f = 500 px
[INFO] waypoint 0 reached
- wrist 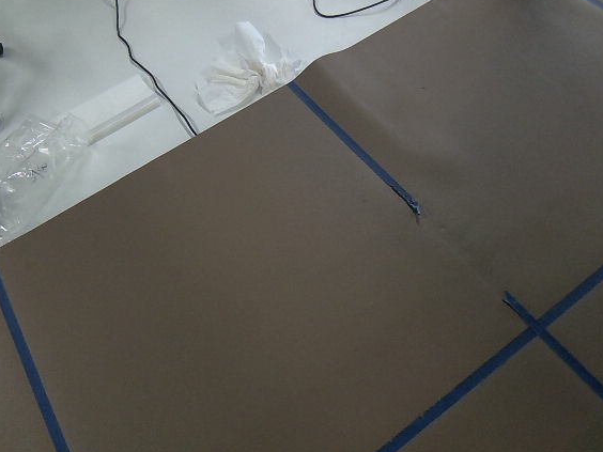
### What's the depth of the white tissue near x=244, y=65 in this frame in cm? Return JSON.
{"estimate_cm": 78.5}

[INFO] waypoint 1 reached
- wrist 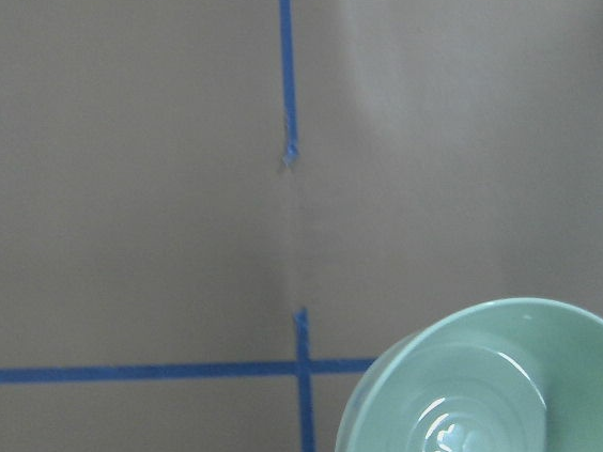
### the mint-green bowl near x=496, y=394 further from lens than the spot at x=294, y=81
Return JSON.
{"estimate": false}

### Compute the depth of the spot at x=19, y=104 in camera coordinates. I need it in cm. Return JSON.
{"estimate_cm": 37.3}

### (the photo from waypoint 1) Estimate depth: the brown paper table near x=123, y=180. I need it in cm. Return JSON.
{"estimate_cm": 36.4}

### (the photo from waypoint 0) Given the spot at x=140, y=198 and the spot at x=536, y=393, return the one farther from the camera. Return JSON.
{"estimate": "spot at x=140, y=198"}

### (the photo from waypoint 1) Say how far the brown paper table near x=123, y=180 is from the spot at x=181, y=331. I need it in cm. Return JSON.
{"estimate_cm": 11.8}

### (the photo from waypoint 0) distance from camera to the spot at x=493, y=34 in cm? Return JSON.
{"estimate_cm": 63.4}

